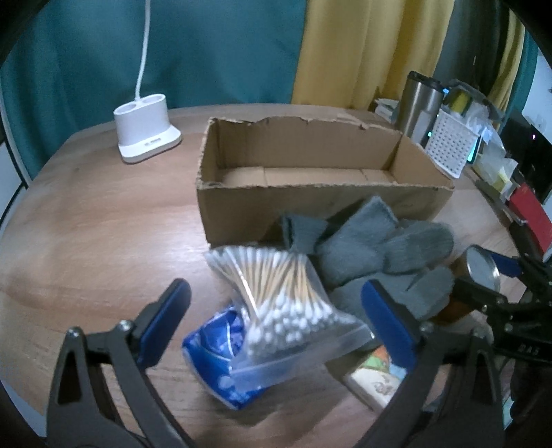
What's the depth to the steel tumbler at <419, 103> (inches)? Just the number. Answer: 11.5
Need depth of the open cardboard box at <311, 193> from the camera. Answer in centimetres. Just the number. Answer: 14.2
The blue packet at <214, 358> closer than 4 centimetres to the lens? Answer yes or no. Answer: no
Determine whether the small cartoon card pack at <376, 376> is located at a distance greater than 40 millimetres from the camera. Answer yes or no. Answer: yes
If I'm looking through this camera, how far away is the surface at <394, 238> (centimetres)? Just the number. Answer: 13.9
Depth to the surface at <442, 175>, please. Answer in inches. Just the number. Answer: 7.3
